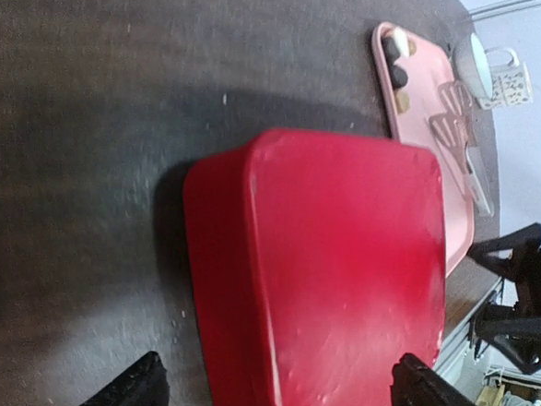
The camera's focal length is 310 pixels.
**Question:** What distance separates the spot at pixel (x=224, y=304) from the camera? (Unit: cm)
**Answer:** ~13.4 centimeters.

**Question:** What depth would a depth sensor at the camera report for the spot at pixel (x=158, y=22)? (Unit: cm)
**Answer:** ~15.3 centimeters.

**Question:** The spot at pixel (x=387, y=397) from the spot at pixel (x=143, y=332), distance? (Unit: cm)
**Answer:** ~15.7 centimeters.

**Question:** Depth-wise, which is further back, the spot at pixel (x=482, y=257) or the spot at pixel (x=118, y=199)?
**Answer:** The spot at pixel (x=482, y=257).

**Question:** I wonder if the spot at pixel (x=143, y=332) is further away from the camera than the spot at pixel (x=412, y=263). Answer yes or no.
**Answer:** No.

